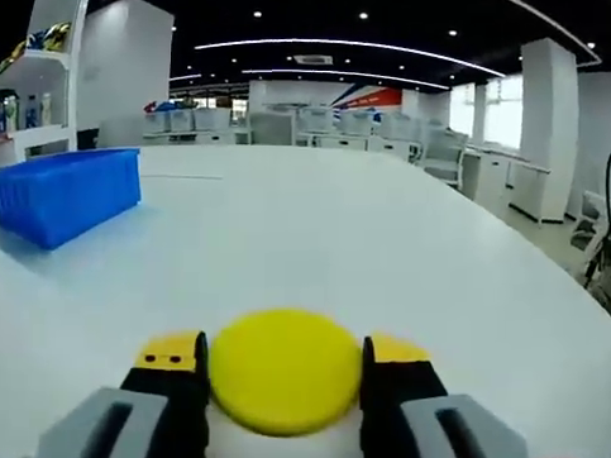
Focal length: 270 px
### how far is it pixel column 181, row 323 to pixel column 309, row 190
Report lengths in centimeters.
Straight line: 30.1 centimeters.

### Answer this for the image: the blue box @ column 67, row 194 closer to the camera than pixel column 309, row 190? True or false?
true

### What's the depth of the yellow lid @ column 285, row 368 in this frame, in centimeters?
Somewhere near 9.8 centimeters.

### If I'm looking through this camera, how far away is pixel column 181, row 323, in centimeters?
I'd say 13.2 centimeters.

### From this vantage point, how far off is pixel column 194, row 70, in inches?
Pixel column 194, row 70 sits about 187.6 inches away.

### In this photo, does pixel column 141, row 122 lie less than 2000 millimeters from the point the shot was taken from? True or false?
false

